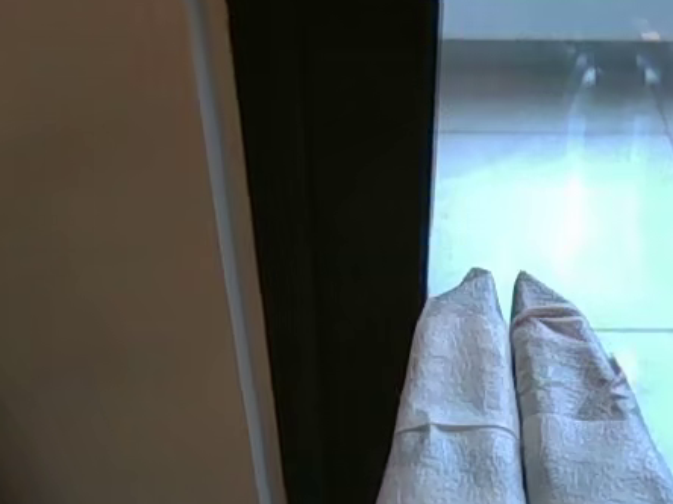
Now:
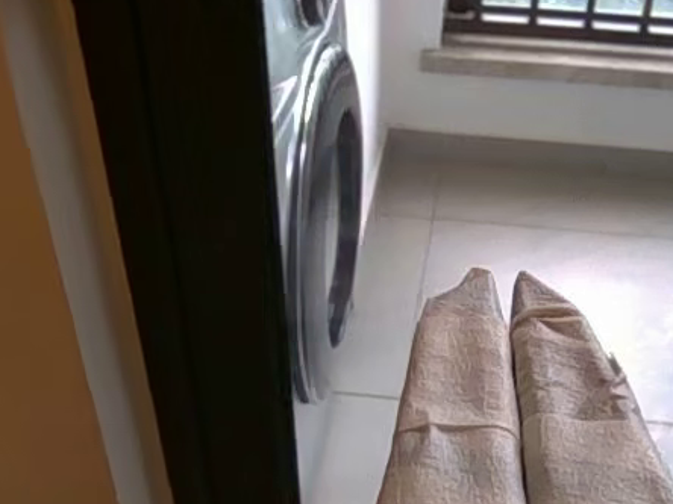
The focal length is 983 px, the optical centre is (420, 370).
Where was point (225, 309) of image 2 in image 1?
[373, 320]
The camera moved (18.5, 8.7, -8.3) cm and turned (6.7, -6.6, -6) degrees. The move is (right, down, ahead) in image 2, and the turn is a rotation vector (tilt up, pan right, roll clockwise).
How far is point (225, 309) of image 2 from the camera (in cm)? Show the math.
Match in image 1: (373, 320)
Lens distortion: small
With the camera's turn undone = (373, 320) rotated by (-6.7, 6.6, 6) degrees = (486, 436)
Parallax in x = 486 - 225 = 261 px
Pixels from centre = 486 - 420 = 66 px
Depth = (focal length × move right - pixels from centre × move ahead) / parallax = (983 × 18.5 - 66 × (-8.3)) / 261 = (18185.5 - (-547.8)) / 261 = 18733.3 / 261 = 71.8 cm
